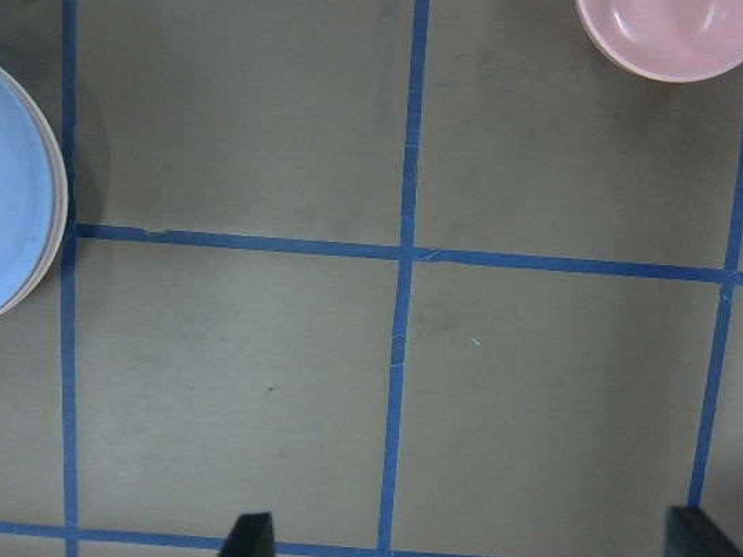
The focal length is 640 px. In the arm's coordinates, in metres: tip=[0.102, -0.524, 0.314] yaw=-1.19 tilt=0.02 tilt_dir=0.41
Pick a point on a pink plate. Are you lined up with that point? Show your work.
Pink plate: pixel (671, 20)
Going straight down, the gripper lands at: (436, 331)
Error right in the image ≈ 0.163 m
Error up in the image ≈ 0.211 m
Image right, in the arm's axes = (cos(yaw), sin(yaw)) = (cos(-1.19), sin(-1.19)) = (0.372, -0.928)
Image up, in the arm's axes = (-sin(yaw), cos(yaw)) = (0.928, 0.372)
Move = error right × image right + error up × image up = 0.163 × (0.372, -0.928) + 0.211 × (0.928, 0.372) = (0.256, -0.073) m
New position = tip + move = (0.102, -0.524) + (0.256, -0.073) = (0.358, -0.597) m
Length of the move = √(0.256² + (-0.073)²) = 0.266 m
Lined up (within 0.02 m)? 0.266 ≥ 0.02, so no
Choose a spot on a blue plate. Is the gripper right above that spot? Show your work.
Blue plate: pixel (15, 192)
Going straight down, the gripper lands at: (436, 331)
Error right in the image ≈ -0.293 m
Error up in the image ≈ 0.109 m
Image right, in the arm's axes = (cos(yaw), sin(yaw)) = (cos(-1.19), sin(-1.19)) = (0.372, -0.928)
Image up, in the arm's axes = (-sin(yaw), cos(yaw)) = (0.928, 0.372)
Move = error right × image right + error up × image up = -0.293 × (0.372, -0.928) + 0.109 × (0.928, 0.372) = (-0.008, 0.312) m
New position = tip + move = (0.102, -0.524) + (-0.008, 0.312) = (0.094, -0.212) m
Length of the move = √((-0.008)² + 0.312²) = 0.312 m
Lined up (within 0.02 m)? 0.312 ≥ 0.02, so no
